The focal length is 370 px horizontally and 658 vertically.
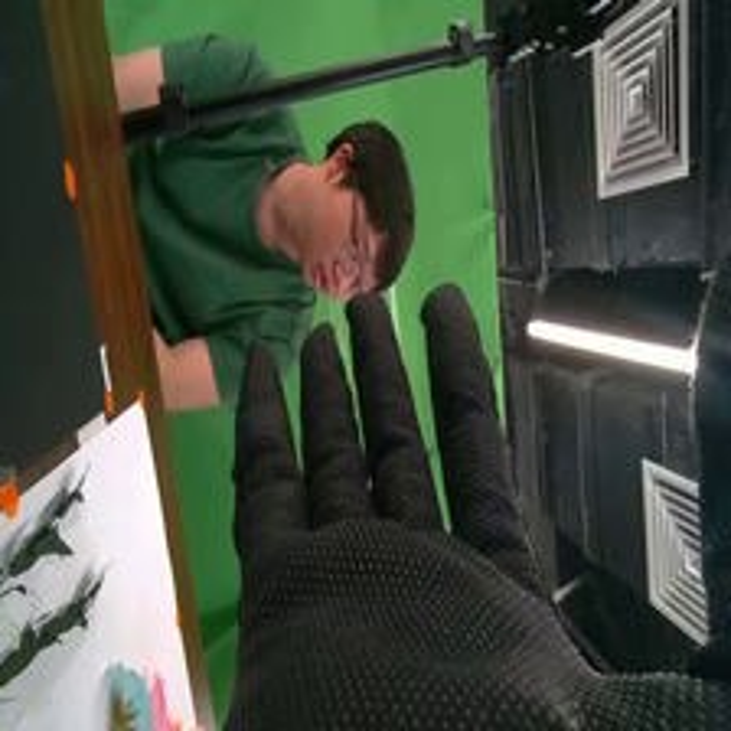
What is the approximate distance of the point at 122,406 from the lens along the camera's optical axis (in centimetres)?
36.9

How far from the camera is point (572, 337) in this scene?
2.741 meters

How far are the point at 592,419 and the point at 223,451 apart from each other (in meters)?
2.815

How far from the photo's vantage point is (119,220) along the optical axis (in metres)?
0.413

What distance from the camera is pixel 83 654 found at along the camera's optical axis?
27.1 centimetres

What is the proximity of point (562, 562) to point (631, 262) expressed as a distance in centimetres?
201.9

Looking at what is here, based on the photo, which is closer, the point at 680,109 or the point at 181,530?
the point at 181,530

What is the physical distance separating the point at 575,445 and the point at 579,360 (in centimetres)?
41.3

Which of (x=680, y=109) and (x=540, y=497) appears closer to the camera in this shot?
(x=680, y=109)

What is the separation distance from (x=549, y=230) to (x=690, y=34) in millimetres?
1316

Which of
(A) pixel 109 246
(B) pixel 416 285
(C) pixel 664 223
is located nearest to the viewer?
(A) pixel 109 246

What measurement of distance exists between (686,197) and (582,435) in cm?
133.8

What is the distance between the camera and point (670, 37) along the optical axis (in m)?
1.856

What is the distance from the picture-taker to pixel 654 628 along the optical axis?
2875mm

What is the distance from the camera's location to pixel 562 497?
335.9cm

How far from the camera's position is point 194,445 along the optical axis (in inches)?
51.85

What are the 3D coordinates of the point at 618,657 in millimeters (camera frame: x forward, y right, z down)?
(3275, 2234, 1489)

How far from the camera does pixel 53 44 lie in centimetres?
33.0

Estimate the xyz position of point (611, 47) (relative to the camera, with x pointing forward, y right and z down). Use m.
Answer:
(2.123, 1.410, -1.032)

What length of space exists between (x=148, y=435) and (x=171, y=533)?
0.266 ft

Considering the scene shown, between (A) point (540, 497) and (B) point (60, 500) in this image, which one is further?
(A) point (540, 497)

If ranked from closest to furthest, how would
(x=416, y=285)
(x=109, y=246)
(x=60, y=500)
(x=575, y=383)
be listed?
1. (x=60, y=500)
2. (x=109, y=246)
3. (x=416, y=285)
4. (x=575, y=383)

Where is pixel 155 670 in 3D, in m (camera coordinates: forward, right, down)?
(0.374, -0.219, 0.177)
